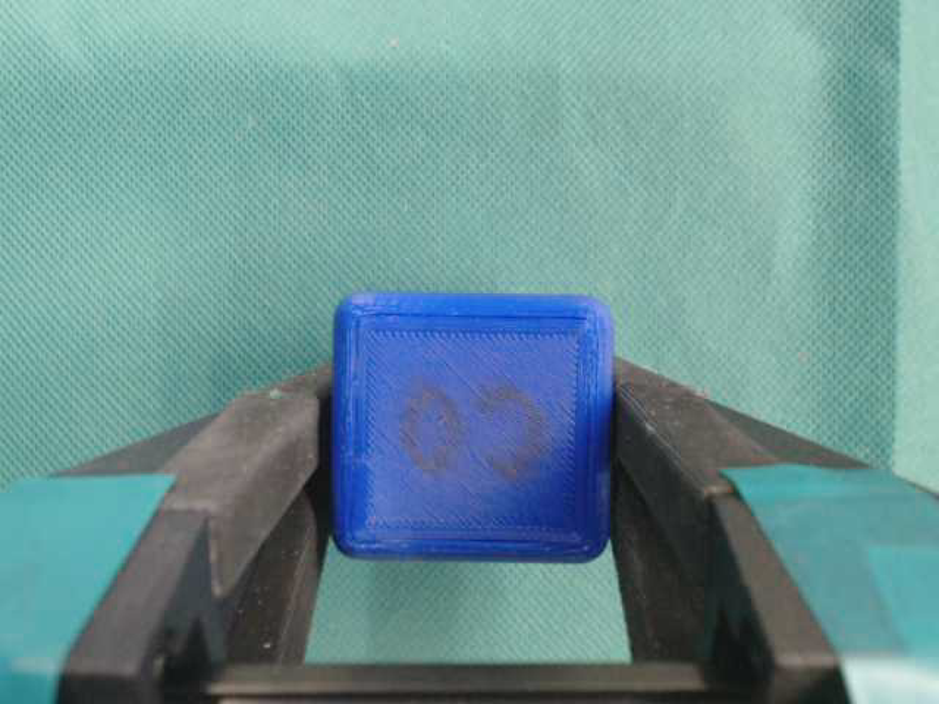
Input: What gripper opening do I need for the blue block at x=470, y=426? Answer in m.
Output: My estimate is 0.039 meters.
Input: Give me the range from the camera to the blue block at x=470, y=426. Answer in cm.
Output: The depth is 13.1 centimeters.
